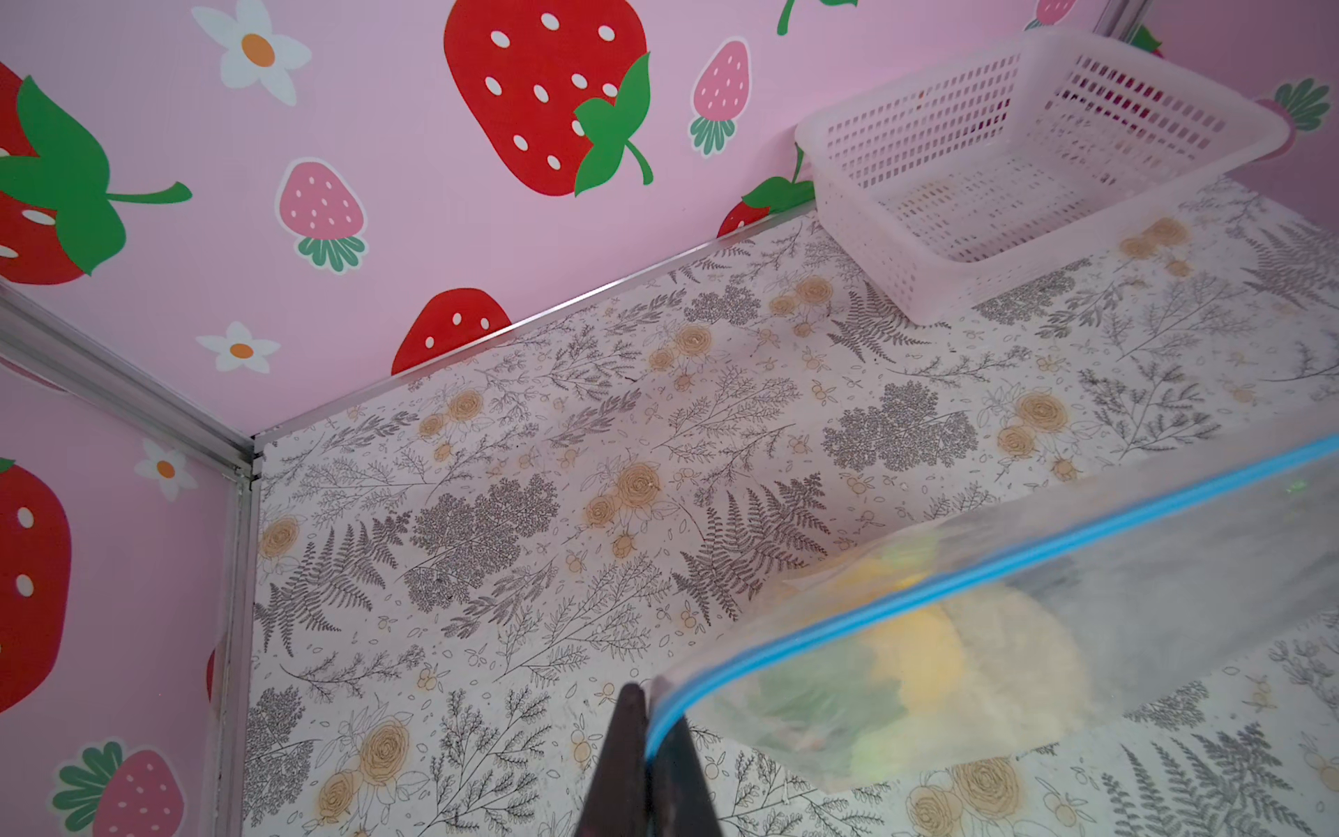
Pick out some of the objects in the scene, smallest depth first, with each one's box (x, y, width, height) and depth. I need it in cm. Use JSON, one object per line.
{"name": "green object", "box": [575, 53, 78, 142], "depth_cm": 47.5}
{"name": "green object", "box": [690, 116, 46, 40], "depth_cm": 52.1}
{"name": "white plastic basket", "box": [796, 28, 493, 296], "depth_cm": 57.7}
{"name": "green object", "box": [742, 145, 73, 68], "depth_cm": 60.9}

